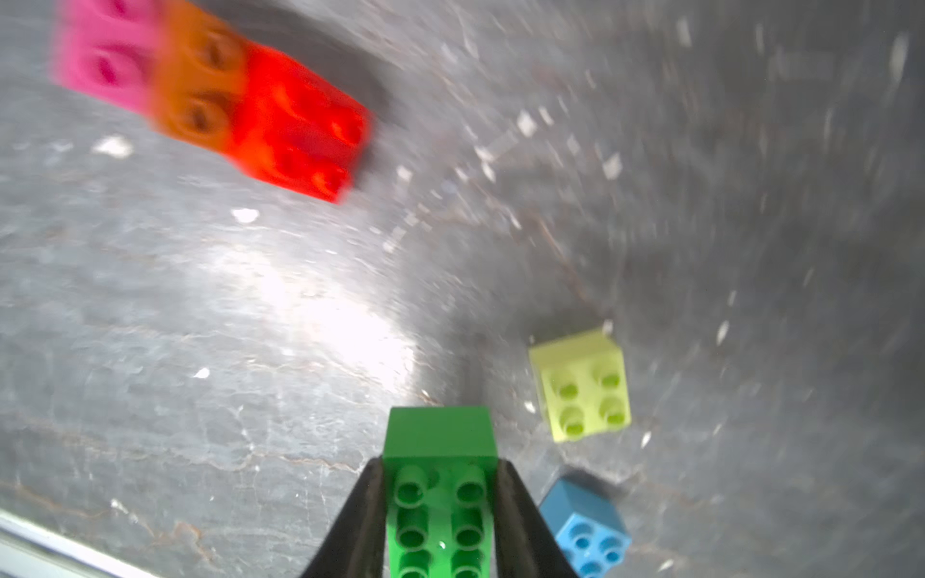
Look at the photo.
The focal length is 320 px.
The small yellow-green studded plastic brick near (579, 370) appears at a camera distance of 12.5 cm.
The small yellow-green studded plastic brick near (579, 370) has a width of 3.4 cm.
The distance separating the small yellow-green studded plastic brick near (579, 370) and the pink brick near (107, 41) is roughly 17.3 cm.
